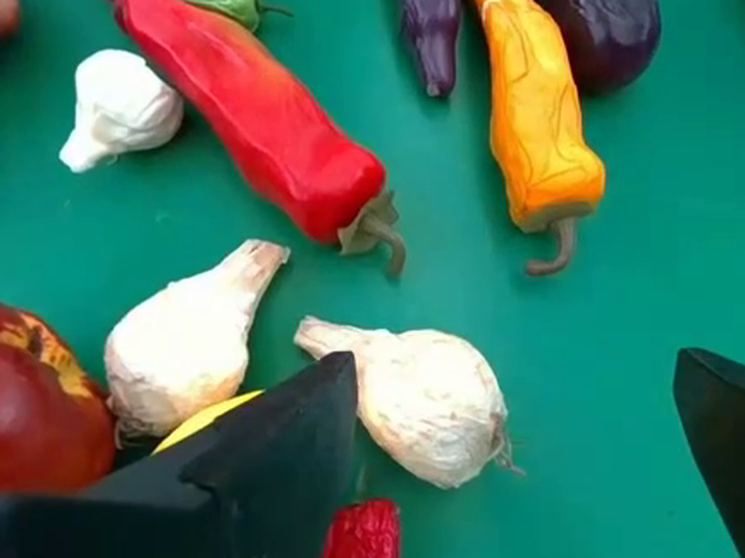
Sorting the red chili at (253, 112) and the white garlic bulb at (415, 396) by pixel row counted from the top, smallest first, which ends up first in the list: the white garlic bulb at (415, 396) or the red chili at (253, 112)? the red chili
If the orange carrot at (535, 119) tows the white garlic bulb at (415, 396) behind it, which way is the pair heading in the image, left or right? right
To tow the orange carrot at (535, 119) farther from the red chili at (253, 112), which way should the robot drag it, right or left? right
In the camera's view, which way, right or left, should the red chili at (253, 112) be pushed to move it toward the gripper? right
